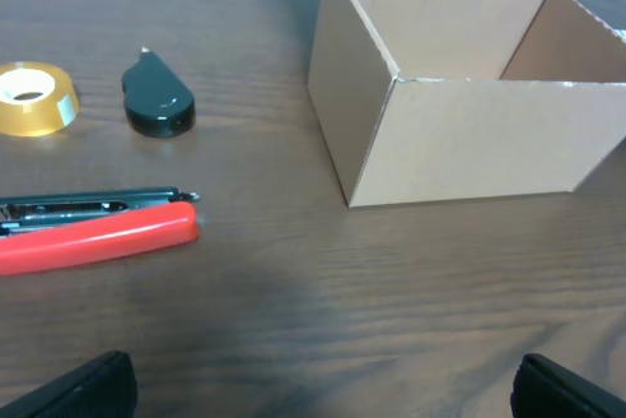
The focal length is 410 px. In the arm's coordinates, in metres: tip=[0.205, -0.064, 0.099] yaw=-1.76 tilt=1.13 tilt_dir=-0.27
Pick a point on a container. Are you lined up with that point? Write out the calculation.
Container: pixel (485, 128)
Spot straight below the gripper: below the image
Offset right in the image ≈ 0.102 m
Offset up in the image ≈ 0.160 m
Image right, in the arm's axes = (cos(yaw), sin(yaw)) = (cos(-1.76), sin(-1.76)) = (-0.188, -0.982)
Image up, in the arm's axes = (-sin(yaw), cos(yaw)) = (0.982, -0.188)
Move = offset right * image right + offset up * image up = 0.102 * (-0.188, -0.982) + 0.160 * (0.982, -0.188) = (0.138, -0.130) m
New position = tip + move = (0.205, -0.064) + (0.138, -0.130) = (0.343, -0.194) m
Length of the move = sqrt(0.138^2 + (-0.130)^2) = 0.190 m
Lined up (within 0.02 m)? 0.190 >= 0.02, so no
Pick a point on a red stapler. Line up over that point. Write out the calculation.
Red stapler: pixel (83, 235)
Spot straight below the gripper: below the image
Offset right in the image ≈ -0.106 m
Offset up in the image ≈ 0.094 m
Image right, in the arm's axes = (cos(yaw), sin(yaw)) = (cos(-1.76), sin(-1.76)) = (-0.188, -0.982)
Image up, in the arm's axes = (-sin(yaw), cos(yaw)) = (0.982, -0.188)
Move = offset right * image right + offset up * image up = -0.106 * (-0.188, -0.982) + 0.094 * (0.982, -0.188) = (0.112, 0.086) m
New position = tip + move = (0.205, -0.064) + (0.112, 0.086) = (0.317, 0.022) m
Length of the move = sqrt(0.112^2 + 0.086^2) = 0.141 m
Lined up already (within 0.02 m)? 0.141 >= 0.02, so no
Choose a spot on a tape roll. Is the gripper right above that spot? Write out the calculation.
Tape roll: pixel (26, 98)
Spot straight below the gripper: below the image
Offset right in the image ≈ -0.180 m
Offset up in the image ≈ 0.200 m
Image right, in the arm's axes = (cos(yaw), sin(yaw)) = (cos(-1.76), sin(-1.76)) = (-0.188, -0.982)
Image up, in the arm's axes = (-sin(yaw), cos(yaw)) = (0.982, -0.188)
Move = offset right * image right + offset up * image up = -0.180 * (-0.188, -0.982) + 0.200 * (0.982, -0.188) = (0.230, 0.139) m
New position = tip + move = (0.205, -0.064) + (0.230, 0.139) = (0.435, 0.075) m
Length of the move = sqrt(0.230^2 + 0.139^2) = 0.269 m
Lined up (within 0.02 m)? 0.269 >= 0.02, so no
